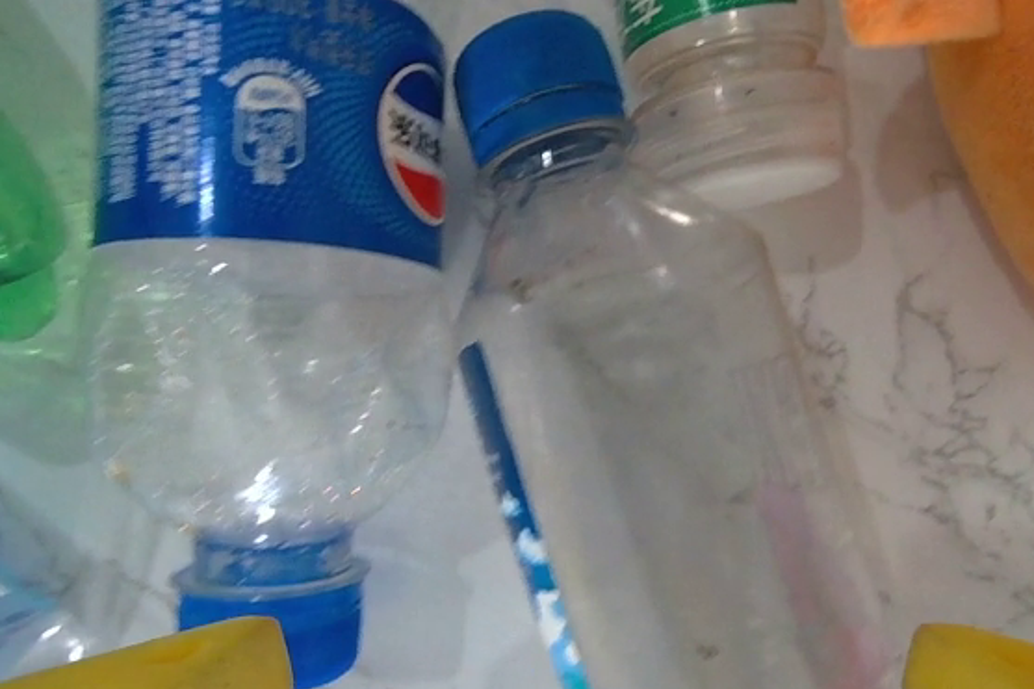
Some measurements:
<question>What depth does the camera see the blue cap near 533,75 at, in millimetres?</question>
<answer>approx. 122 millimetres</answer>
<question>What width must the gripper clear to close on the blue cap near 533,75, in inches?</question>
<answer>approx. 1 inch</answer>
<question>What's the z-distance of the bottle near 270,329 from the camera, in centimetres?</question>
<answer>approx. 10 centimetres</answer>
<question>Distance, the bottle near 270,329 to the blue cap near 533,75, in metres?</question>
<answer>approx. 0.06 metres</answer>
